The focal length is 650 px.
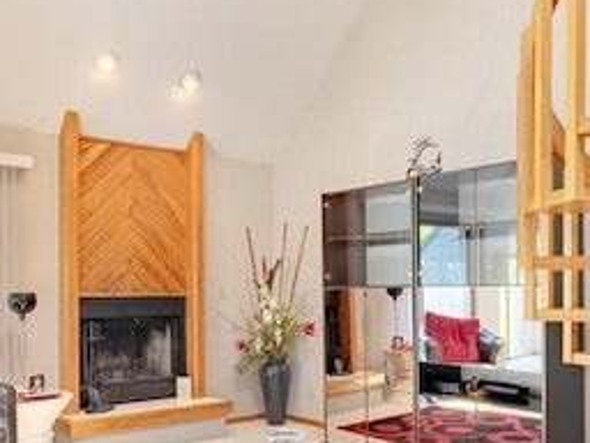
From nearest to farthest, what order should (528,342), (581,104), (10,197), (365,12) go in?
(581,104), (528,342), (10,197), (365,12)

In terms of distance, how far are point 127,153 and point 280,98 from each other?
4.25 feet

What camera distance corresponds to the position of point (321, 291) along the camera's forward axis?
5.14 metres

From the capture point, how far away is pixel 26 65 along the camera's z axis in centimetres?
420

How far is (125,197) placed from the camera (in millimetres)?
4943

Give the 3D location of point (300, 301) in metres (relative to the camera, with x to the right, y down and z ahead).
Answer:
(0.04, 0.68, 5.39)

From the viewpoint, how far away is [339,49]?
5.31 m

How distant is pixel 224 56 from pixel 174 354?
2.31 m

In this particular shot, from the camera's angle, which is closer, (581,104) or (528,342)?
(581,104)

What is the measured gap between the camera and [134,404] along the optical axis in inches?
182

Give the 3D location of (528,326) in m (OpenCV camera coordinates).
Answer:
(1.25, 0.58, 3.53)

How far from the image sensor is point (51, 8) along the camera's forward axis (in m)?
4.03

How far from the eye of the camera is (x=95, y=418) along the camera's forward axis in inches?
163

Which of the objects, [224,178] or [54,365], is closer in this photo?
[54,365]

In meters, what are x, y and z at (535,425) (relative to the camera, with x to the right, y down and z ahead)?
(1.26, 1.08, 3.40)

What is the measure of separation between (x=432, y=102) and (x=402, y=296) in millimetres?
1336

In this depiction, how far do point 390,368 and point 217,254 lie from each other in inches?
73.6

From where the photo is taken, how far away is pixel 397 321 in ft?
13.8

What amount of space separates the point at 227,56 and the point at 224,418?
2.69 meters

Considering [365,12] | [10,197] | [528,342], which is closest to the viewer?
[528,342]

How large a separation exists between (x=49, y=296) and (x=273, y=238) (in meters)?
2.02

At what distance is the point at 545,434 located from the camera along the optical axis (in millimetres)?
3352

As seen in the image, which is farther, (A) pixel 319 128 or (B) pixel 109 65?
(A) pixel 319 128
